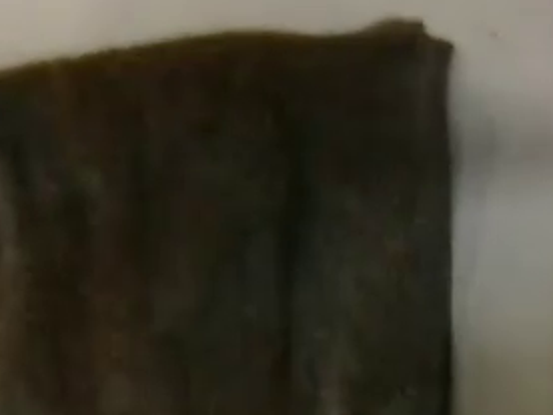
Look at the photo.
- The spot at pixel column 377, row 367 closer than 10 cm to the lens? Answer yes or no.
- No
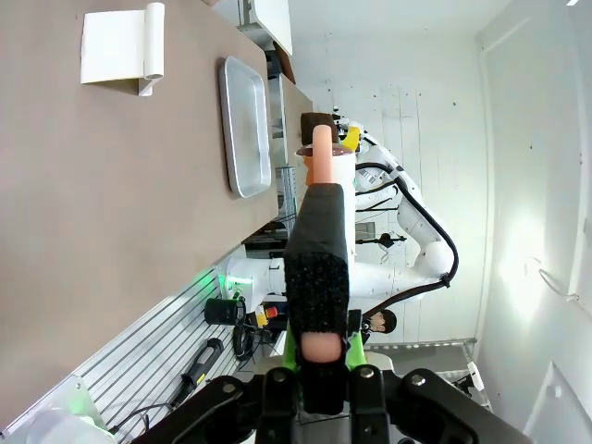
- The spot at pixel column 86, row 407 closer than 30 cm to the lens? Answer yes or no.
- No
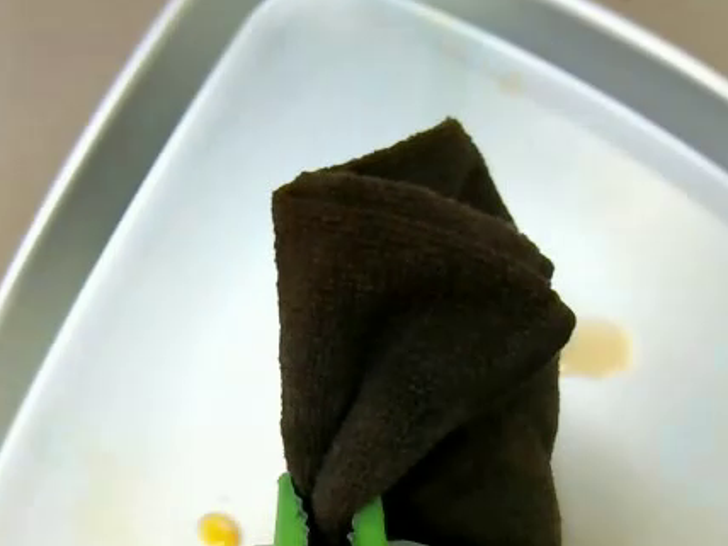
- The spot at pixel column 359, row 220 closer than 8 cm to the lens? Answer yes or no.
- No
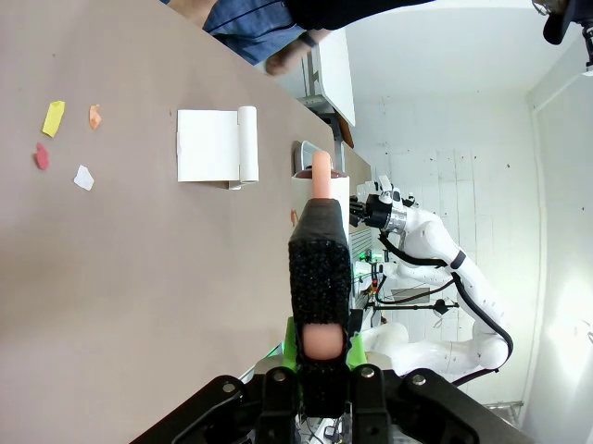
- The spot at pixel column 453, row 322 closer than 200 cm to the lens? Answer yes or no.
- No
